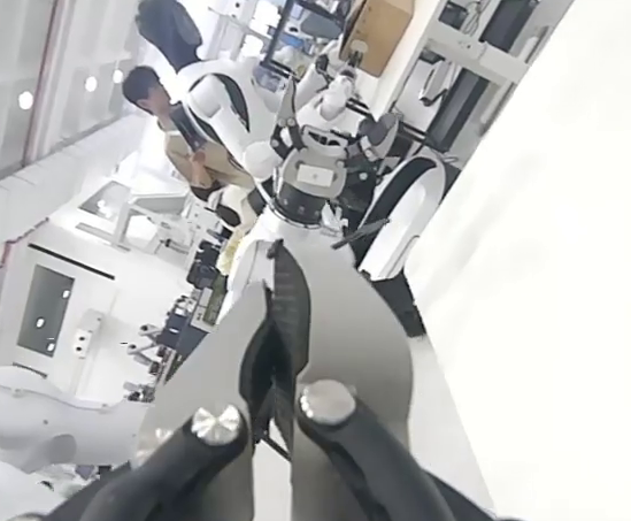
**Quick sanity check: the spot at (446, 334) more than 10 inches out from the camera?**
yes

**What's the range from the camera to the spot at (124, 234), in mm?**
5688 millimetres

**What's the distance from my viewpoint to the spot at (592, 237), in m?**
0.438 metres

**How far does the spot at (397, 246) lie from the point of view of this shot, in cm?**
195.4 centimetres

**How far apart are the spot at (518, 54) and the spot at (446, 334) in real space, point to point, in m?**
2.081 metres

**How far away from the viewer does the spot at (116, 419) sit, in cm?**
67.9 centimetres

